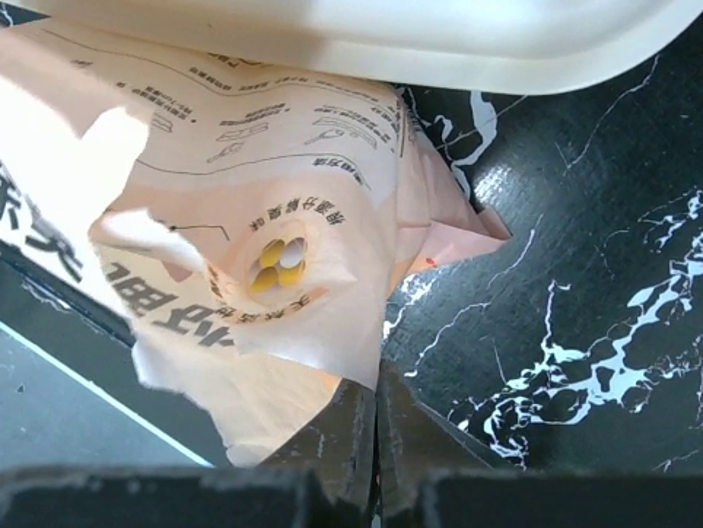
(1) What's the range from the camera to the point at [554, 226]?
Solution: ~30.3 cm
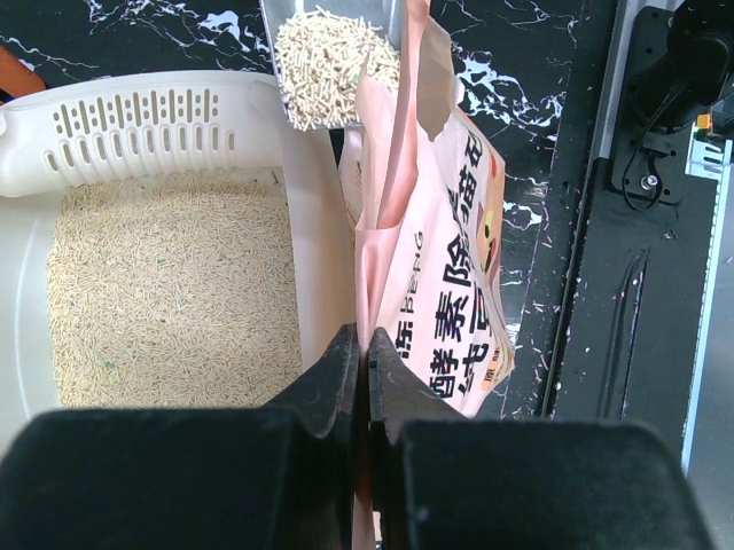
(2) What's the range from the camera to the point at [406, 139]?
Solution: ~13.3 cm
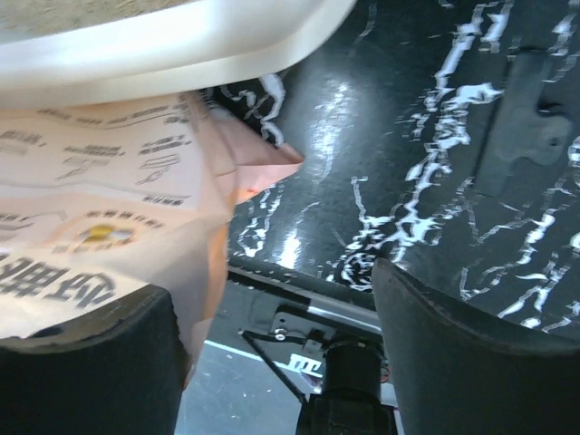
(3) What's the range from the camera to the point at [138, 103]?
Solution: ~20.5 cm
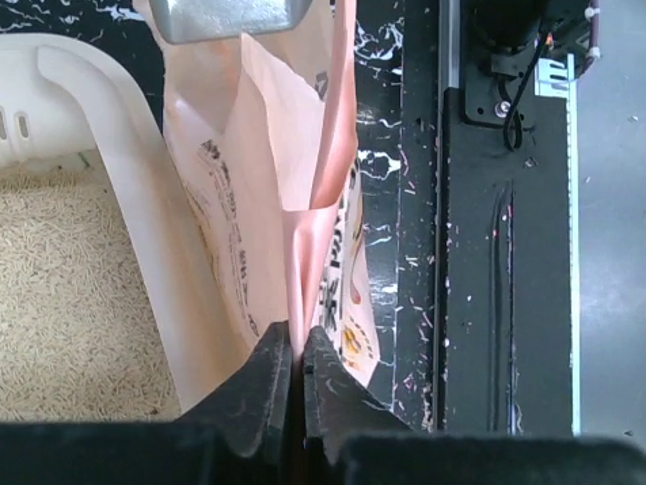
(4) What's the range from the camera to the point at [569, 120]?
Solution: ~50.3 cm
